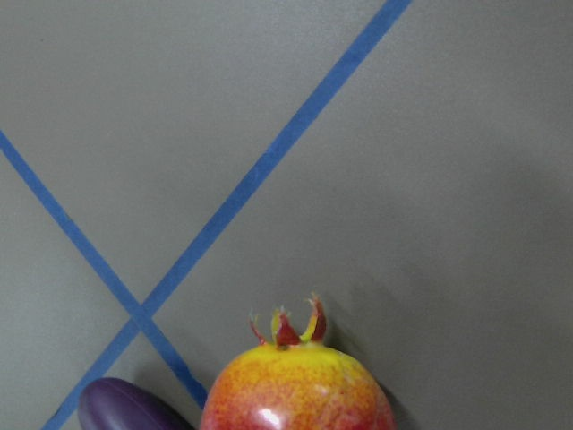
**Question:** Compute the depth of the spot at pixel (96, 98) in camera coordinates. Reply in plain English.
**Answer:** It's roughly 0.258 metres from the lens.

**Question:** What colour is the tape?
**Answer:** Blue.

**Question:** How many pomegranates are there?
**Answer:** There is one pomegranate.

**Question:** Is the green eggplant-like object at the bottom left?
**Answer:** The object at the bottom left is purple, not green.

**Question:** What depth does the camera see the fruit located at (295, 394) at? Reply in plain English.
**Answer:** Approximately 0.139 metres.

